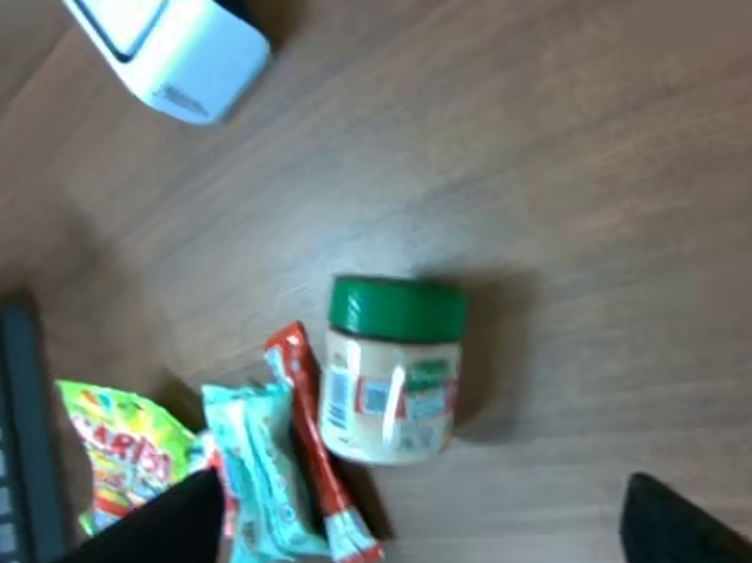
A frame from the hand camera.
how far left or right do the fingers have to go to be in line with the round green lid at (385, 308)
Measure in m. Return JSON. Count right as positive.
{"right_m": -0.017}
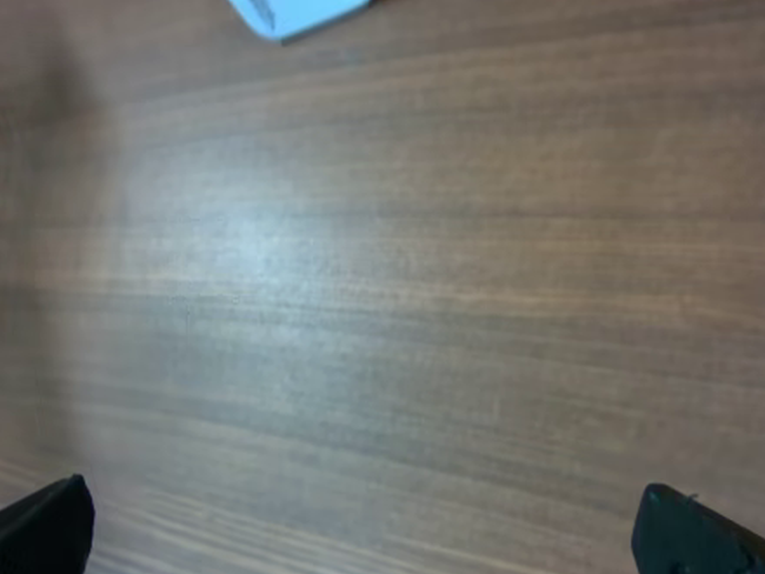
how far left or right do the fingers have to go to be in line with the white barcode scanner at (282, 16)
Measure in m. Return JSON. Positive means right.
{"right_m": -0.055}
